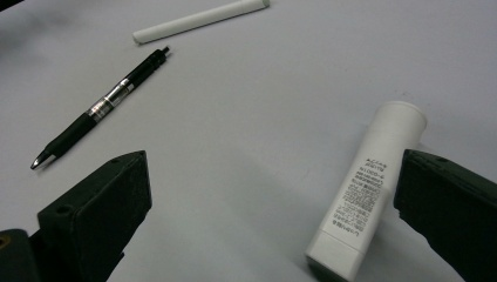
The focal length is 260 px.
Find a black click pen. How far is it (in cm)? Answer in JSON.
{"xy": [59, 146], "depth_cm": 18.8}
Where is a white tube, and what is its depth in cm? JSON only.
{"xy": [339, 246], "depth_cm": 9.8}
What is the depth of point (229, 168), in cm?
15.3
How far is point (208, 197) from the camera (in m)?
0.145
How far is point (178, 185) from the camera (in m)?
0.154
